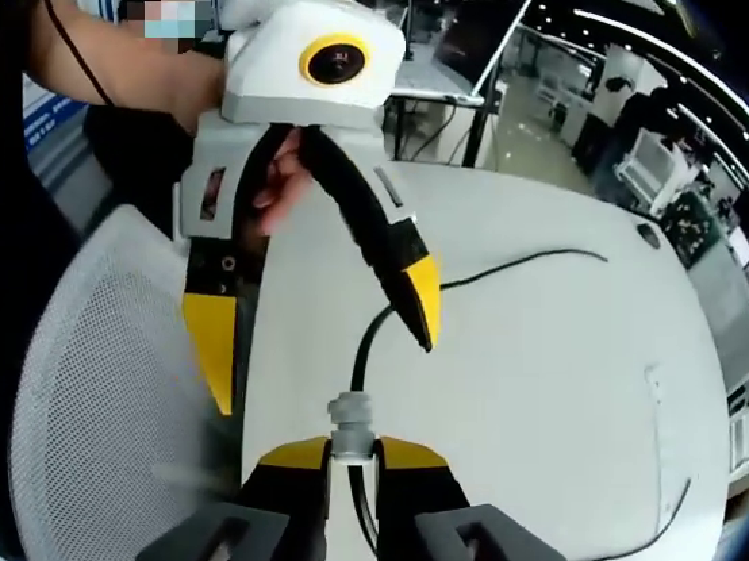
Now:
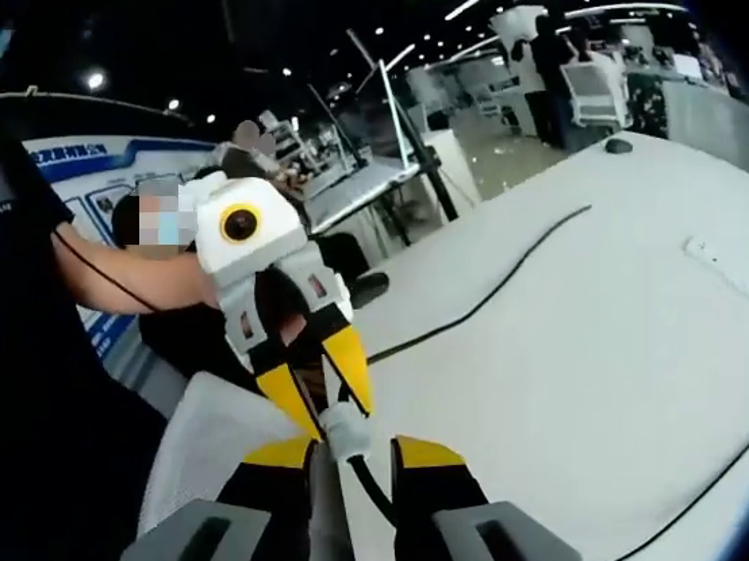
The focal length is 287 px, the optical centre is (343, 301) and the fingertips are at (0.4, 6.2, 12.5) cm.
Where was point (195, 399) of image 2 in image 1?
[111, 234]
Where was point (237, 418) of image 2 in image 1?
[147, 276]
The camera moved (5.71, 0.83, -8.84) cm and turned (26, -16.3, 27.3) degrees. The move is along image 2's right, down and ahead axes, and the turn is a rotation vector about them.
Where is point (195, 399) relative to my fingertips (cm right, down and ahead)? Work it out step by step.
Match in image 1: (111, 234)
Lens distortion: too large to triangulate
Depth by eye ≈ 30.6 cm
Right of the camera ≈ -18.3 cm
Down from the camera ≈ 12.1 cm
Offset = (right, down, depth) - fingertips = (-18.3, 12.1, 30.6) - (0.4, 6.2, 12.5) = (-18.7, 5.9, 18.1) cm
Is that point where the fingertips would close? no
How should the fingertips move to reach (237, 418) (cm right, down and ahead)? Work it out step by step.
Match in image 1: (147, 276)
Lens distortion: too large to triangulate
Depth by eye ≈ 33.1 cm
Right of the camera ≈ -13.7 cm
Down from the camera ≈ 15.1 cm
Offset = (right, down, depth) - fingertips = (-13.7, 15.1, 33.1) - (0.4, 6.2, 12.5) = (-14.1, 8.9, 20.6) cm
Is that point where the fingertips would close? no
